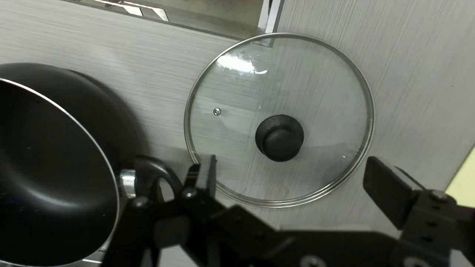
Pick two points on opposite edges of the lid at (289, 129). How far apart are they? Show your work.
Physical size ≈ 25.0 cm
Endpoints: (222, 52), (337, 185)
Apparent size = √((337 − 222)² + (185 − 52)²) = 176 px
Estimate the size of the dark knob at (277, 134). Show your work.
Physical size ≈ 6.0 cm
Endpoints: (262, 122), (298, 152)
Apparent size = √((298 − 262)² + (152 − 122)²) = 47 px
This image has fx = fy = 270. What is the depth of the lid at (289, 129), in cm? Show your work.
Distance = focal length × physical size / apparent size = 270 × 25.0 / 176 = 38.4 cm
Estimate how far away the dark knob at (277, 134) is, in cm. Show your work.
Distance = focal length × physical size / apparent size = 270 × 6.0 / 47 = 34.5 cm
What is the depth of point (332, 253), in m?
0.087
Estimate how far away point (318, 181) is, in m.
0.407
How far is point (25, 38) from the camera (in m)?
0.335
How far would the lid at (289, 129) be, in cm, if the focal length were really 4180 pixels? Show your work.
Distance = focal length × physical size / apparent size = 4180 × 25.0 / 176 = 593.8 cm
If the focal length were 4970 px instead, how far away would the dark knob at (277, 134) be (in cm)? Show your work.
Distance = focal length × physical size / apparent size = 4970 × 6.0 / 47 = 634.5 cm
